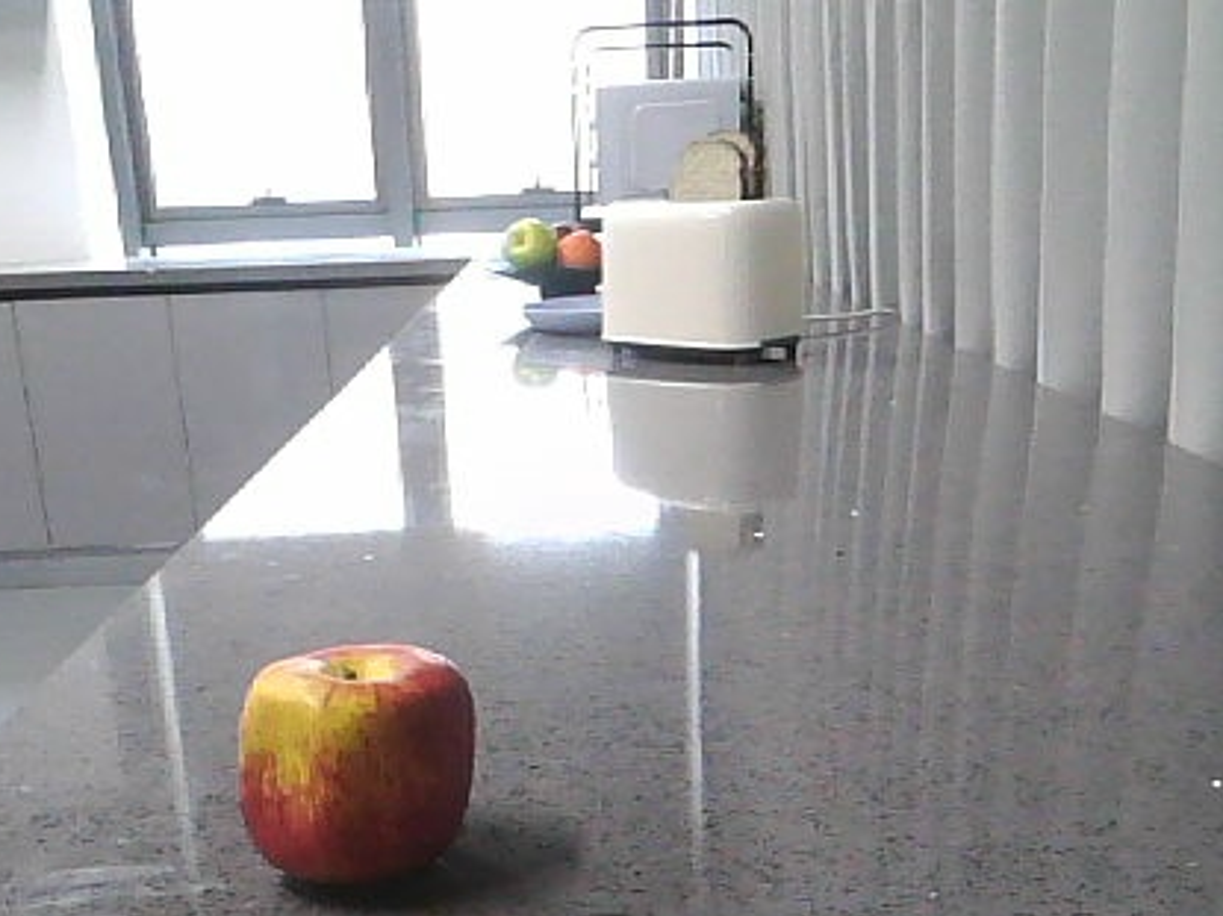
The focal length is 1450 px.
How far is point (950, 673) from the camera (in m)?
0.611
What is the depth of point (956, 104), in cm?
169.0
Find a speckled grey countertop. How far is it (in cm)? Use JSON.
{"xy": [1038, 882], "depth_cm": 42.7}
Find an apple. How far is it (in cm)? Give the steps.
Pixel: (355, 764)
Opposite edges: (358, 646), (358, 885)
Apparent size = 885 - 646 = 239 px
Physical size ≈ 7.3 cm
Depth = focal length × physical size / apparent size = 1450 × 7.3 / 239 = 44.3 cm
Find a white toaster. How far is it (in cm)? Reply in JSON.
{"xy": [705, 275], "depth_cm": 163.9}
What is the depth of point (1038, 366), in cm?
141.5
